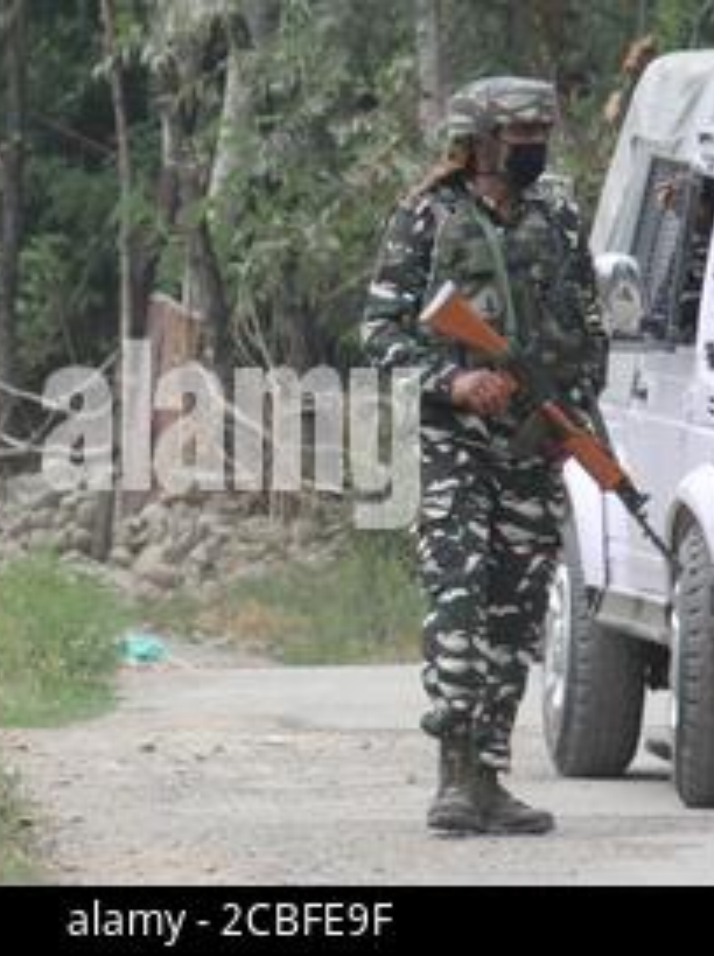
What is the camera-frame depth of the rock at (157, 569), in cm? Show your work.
Edge pixels: (132, 569), (180, 570)
True span across the view ≈ 31.5 cm
Span in pixels = √((180 - 132)² + (570 - 569)²) = 48 px
Focal length ≈ 4150 px
Depth = focal length · true span / span in pixels = 4150 · 31.5 / 48 = 2723.4 cm
